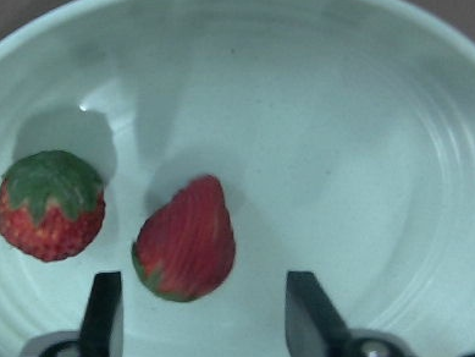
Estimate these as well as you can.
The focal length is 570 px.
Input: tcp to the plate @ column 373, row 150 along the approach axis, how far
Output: 22 mm
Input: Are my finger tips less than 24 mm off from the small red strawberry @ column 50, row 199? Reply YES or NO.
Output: NO
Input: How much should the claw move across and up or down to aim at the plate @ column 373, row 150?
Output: Right by 51 mm; up by 38 mm
